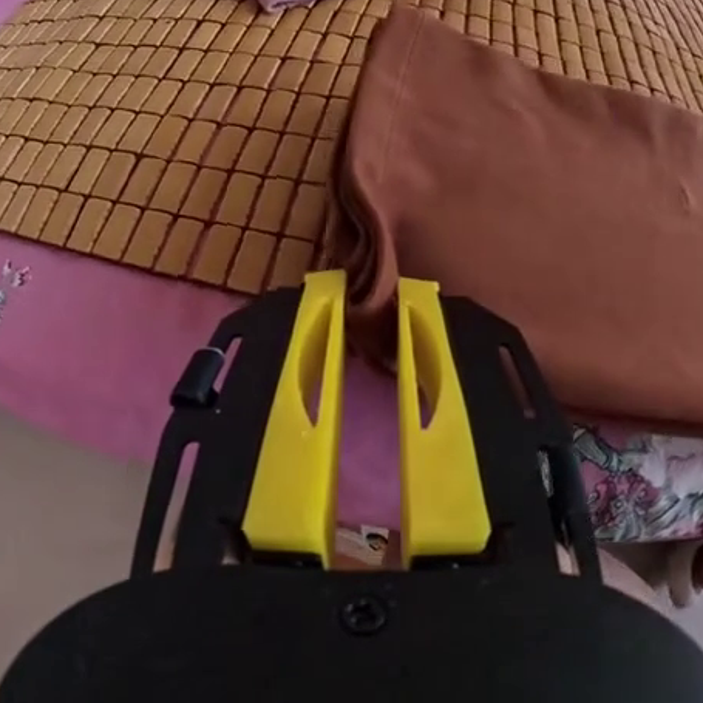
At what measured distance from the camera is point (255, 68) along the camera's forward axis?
0.283m

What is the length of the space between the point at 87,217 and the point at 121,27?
8.54 inches

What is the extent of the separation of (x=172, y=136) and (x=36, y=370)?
7.03 inches

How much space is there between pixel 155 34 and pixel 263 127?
0.167 meters

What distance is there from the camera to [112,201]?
252mm

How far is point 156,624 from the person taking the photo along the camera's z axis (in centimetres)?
5.1

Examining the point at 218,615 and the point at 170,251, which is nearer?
the point at 218,615

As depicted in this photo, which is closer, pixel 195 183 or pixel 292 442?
pixel 292 442

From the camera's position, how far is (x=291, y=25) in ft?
0.979

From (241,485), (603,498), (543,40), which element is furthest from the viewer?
(543,40)

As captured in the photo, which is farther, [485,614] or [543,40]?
[543,40]

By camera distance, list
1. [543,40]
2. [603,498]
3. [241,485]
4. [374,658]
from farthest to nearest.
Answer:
[543,40] > [603,498] > [241,485] > [374,658]

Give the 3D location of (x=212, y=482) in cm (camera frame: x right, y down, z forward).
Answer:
(-2.4, 2.3, 7.4)

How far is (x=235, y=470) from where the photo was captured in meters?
0.076

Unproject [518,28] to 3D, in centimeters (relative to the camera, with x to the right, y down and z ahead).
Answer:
(15.4, -29.4, 30.9)

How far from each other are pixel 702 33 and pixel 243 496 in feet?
2.289

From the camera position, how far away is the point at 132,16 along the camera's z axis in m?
0.301

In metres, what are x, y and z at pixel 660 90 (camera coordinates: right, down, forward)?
(0.298, -0.239, 0.299)

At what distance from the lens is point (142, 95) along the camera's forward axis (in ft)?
0.900

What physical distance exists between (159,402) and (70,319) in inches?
3.16

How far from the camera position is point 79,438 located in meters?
0.231

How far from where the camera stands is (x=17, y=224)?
24.6 centimetres

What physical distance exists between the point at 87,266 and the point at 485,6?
41.0 cm
